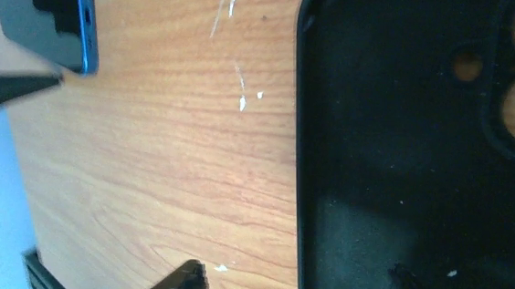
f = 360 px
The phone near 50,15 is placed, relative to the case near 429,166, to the left in this shot.
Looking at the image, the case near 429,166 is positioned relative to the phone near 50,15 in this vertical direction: down.
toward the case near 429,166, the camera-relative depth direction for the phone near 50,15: closer
